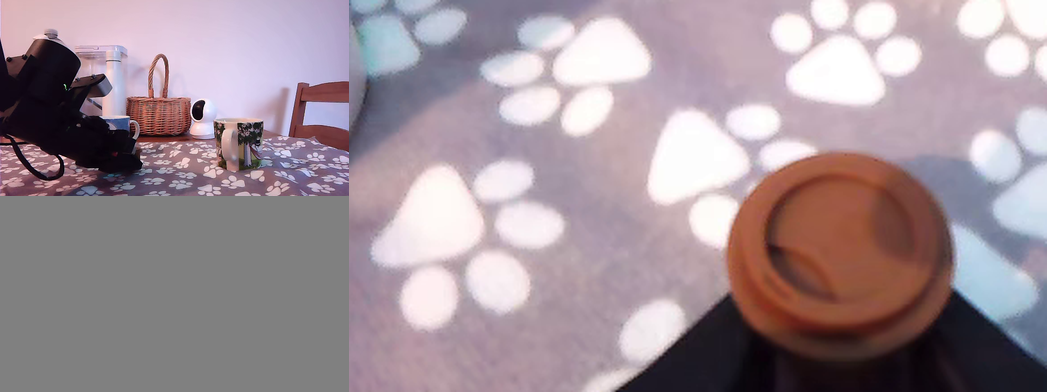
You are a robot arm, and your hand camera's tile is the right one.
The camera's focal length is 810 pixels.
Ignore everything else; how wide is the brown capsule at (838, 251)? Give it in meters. That'd be about 0.029 meters.
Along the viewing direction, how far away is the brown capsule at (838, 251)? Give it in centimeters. Around 10.4 centimeters.
